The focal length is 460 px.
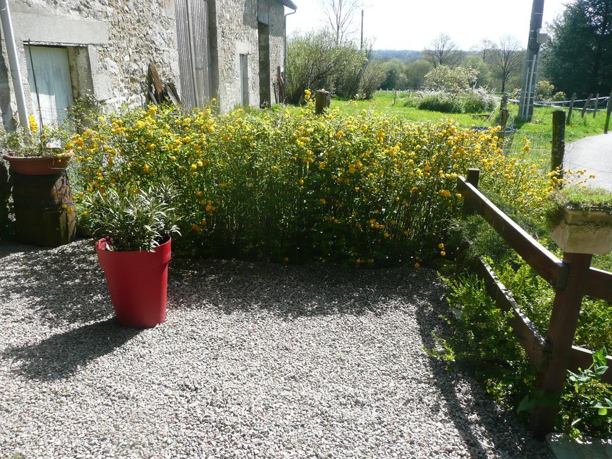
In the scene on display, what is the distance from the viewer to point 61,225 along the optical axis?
4501 millimetres

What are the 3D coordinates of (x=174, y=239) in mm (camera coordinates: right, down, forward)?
(-1254, 95, 4399)

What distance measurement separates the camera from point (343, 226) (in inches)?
170

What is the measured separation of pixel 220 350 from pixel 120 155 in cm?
215

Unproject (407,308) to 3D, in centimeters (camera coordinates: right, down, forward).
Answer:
(82, 64, 373)

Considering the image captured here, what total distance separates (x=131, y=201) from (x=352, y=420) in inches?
85.4

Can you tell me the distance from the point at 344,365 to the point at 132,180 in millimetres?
2551

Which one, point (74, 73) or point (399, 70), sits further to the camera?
point (399, 70)

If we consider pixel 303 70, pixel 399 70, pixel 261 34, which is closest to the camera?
pixel 261 34

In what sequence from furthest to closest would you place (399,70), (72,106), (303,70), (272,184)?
(399,70) → (303,70) → (72,106) → (272,184)

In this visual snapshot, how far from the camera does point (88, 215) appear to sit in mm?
4092

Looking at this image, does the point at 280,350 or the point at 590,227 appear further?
the point at 280,350

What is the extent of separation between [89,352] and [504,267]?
2932 mm

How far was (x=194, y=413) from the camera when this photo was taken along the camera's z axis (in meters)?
2.43

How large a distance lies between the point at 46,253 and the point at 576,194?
4340 mm

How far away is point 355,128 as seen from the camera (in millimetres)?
4257

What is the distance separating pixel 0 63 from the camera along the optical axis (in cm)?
440

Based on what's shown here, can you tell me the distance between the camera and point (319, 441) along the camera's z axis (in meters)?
2.29

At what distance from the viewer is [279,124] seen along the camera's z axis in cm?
452

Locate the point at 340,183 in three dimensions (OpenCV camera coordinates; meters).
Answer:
(0.31, -0.42, 4.20)

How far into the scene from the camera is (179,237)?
14.3 feet

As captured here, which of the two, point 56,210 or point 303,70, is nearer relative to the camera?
point 56,210

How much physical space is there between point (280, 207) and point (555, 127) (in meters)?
3.93
